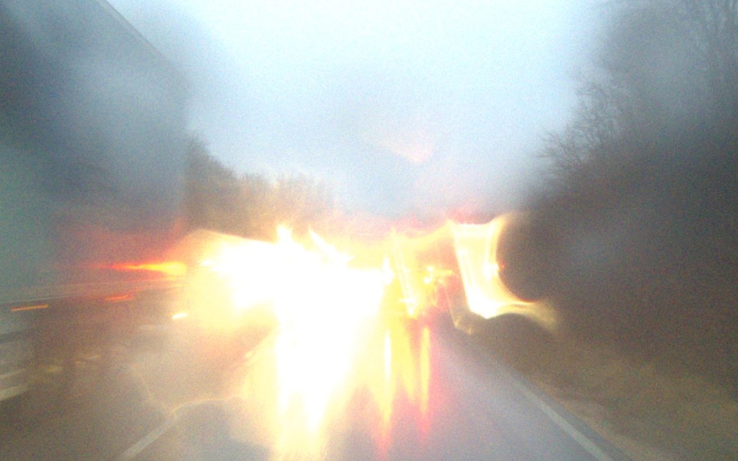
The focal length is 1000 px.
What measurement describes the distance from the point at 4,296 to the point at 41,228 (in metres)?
0.86

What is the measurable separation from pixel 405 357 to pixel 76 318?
19888mm

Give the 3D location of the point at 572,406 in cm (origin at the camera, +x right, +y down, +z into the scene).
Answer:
(235, 195, 1145)

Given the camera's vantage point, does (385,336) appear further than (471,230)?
No

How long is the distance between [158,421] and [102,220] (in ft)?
6.62

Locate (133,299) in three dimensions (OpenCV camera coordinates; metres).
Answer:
(-2.63, 0.74, 11.23)

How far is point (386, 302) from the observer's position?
28.7m

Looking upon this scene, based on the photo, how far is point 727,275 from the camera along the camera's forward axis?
21851 millimetres

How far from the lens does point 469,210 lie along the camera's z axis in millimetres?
73306

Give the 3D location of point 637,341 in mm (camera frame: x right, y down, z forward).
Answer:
(6803, 2697, 25126)

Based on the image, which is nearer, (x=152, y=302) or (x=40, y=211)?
(x=40, y=211)

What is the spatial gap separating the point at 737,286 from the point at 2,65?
16913mm

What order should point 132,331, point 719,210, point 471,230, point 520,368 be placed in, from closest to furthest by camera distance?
point 132,331 → point 520,368 → point 719,210 → point 471,230

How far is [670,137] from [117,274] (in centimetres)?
2400

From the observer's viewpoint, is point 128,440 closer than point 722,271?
Yes

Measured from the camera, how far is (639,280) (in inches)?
1143

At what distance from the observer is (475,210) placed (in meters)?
73.3

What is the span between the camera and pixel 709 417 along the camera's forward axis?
970cm

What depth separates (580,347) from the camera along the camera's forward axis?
55.3 ft

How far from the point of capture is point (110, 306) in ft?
34.3

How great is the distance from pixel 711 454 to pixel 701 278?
1369 cm

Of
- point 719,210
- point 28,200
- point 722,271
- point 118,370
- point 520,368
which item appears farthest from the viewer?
point 719,210

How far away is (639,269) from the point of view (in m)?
29.3
